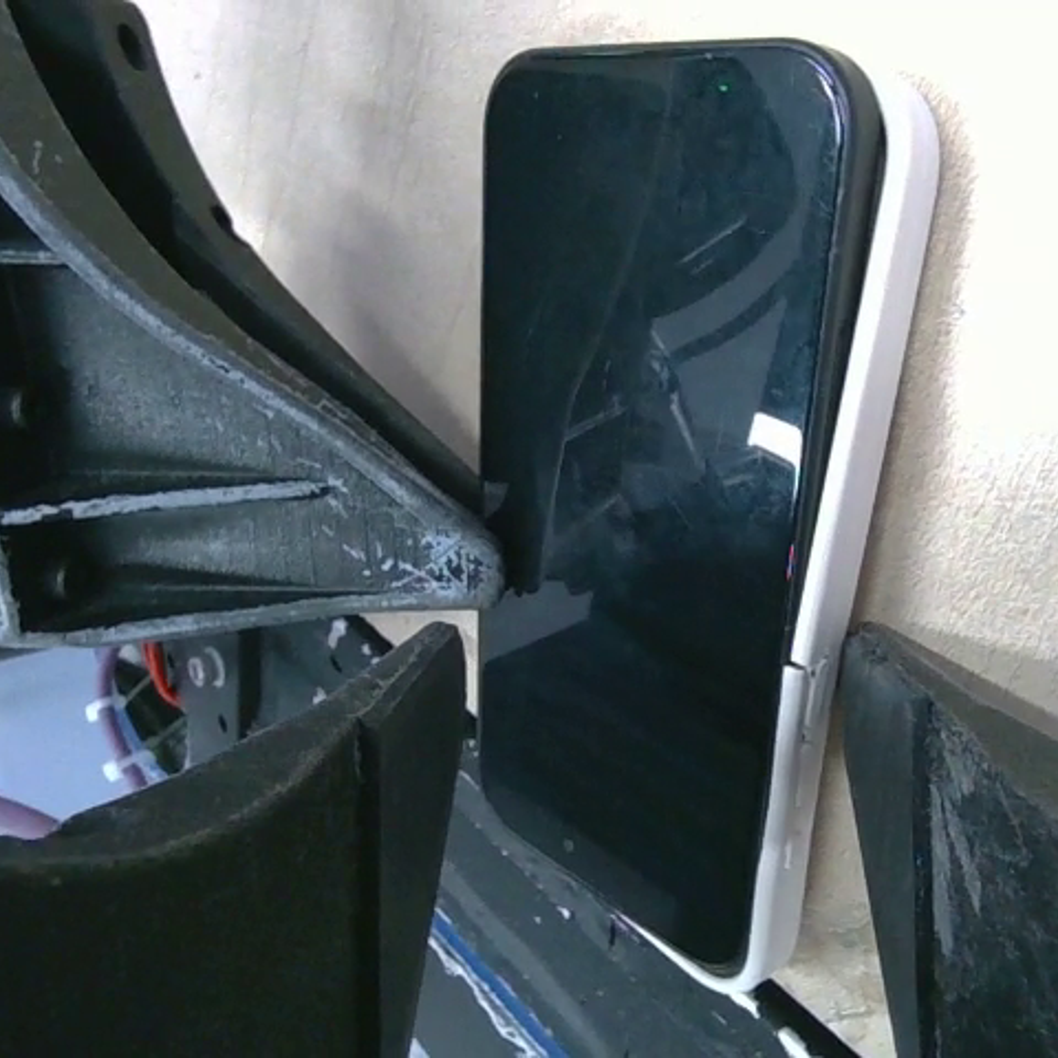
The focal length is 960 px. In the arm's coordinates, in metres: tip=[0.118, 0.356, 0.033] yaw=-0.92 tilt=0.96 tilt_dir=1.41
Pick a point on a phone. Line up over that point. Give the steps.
Phone: pixel (710, 177)
Going straight down, the gripper lands at: (672, 634)
Offset right in the picture: about 0.009 m
Offset up in the picture: about 0.068 m
Picture right, in the arm's axes = (cos(yaw), sin(yaw)) = (cos(-0.92), sin(-0.92)) = (0.606, -0.796)
Picture up, in the arm's axes = (-sin(yaw), cos(yaw)) = (0.796, 0.606)
Move = offset right * picture right + offset up * picture up = 0.009 * (0.606, -0.796) + 0.068 * (0.796, 0.606) = (0.060, 0.034) m
Goal = tip + move = (0.118, 0.356) + (0.060, 0.034) = (0.178, 0.390) m
Length of the move = sqrt(0.060^2 + 0.034^2) = 0.069 m
Already lined up (within 0.02 m)? 0.069 >= 0.02, so no
